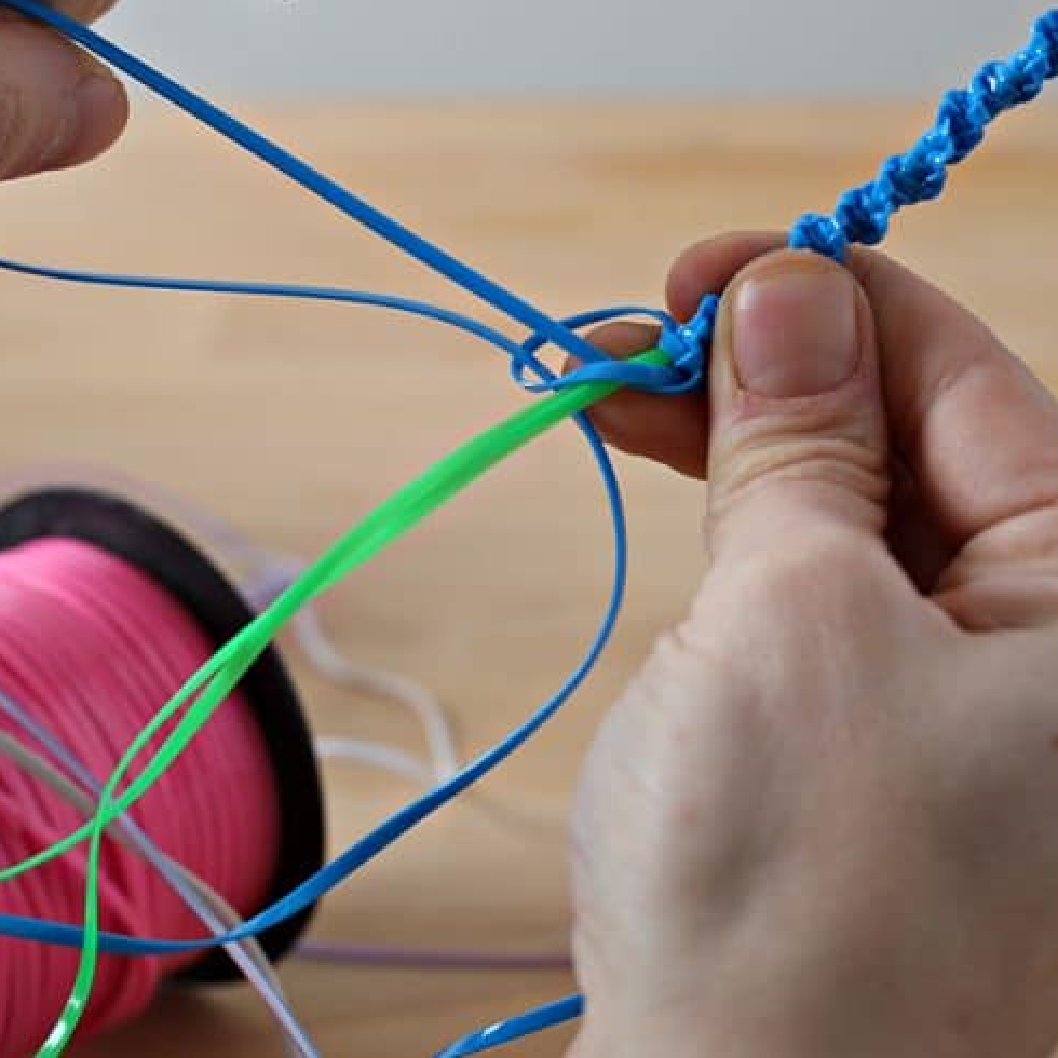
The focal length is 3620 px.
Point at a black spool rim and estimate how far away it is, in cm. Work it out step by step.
Position in the image: (219, 627)
Edge pixels: (85, 489), (314, 912)
Size in pixels = √((314 − 85)² + (912 − 489)²) = 481 px
Physical size ≈ 6.8 cm
Depth = focal length × physical size / size in pixels = 3620 × 6.8 / 481 = 51.2 cm
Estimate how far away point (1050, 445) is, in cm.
42.7
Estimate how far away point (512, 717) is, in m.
0.575
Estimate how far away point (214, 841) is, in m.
0.497
